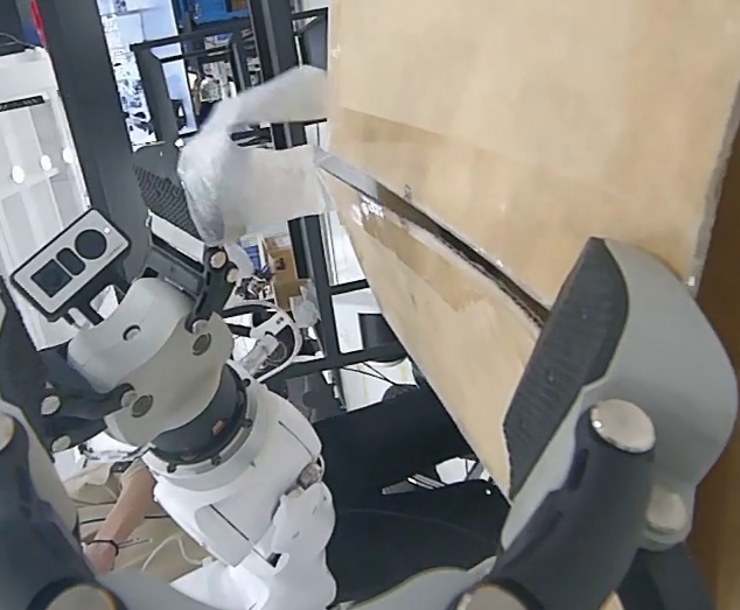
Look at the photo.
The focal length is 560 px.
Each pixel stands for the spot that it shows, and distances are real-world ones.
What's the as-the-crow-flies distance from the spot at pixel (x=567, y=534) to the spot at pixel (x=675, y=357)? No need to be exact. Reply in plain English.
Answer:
About 3 centimeters, straight-line.
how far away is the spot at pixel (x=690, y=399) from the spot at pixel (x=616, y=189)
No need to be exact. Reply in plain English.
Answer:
Looks like 4 centimeters.
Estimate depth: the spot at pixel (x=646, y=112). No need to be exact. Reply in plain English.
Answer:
It's about 9 centimeters away.
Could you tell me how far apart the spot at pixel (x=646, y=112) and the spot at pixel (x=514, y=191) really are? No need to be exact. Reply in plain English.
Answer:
4 centimeters
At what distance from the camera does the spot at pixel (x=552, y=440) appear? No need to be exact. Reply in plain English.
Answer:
About 8 centimeters.
